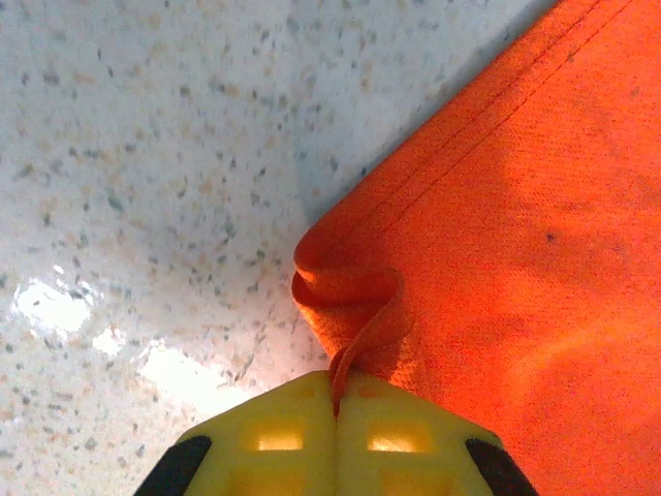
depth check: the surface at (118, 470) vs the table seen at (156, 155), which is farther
The surface at (118, 470)
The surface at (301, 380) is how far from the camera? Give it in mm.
84 millimetres
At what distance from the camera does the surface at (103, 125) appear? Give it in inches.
3.7 inches
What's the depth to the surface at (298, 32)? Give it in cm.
9.7 centimetres
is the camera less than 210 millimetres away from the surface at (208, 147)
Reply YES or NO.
YES
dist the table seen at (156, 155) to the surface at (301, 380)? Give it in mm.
64 millimetres
